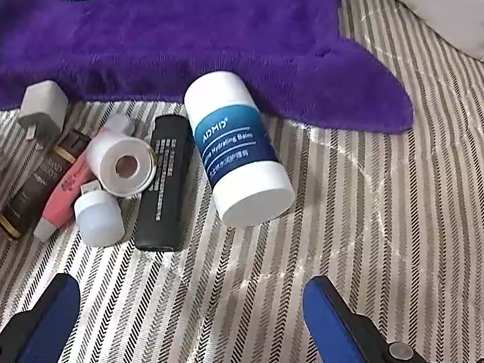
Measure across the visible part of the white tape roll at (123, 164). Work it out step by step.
Physical span ≈ 2.9 cm
Edges: (110, 193), (129, 136)
Apparent span = √((129 - 110)² + (193 - 136)²) = 60 px
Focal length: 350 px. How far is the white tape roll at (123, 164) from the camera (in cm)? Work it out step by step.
Depth = focal length × physical span / apparent span = 350 × 2.9 / 60 = 16.9 cm
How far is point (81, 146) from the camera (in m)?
0.201
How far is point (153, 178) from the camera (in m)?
0.176
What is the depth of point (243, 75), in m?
0.178
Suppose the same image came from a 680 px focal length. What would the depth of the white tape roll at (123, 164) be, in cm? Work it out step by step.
Depth = focal length × physical span / apparent span = 680 × 2.9 / 60 = 32.9 cm
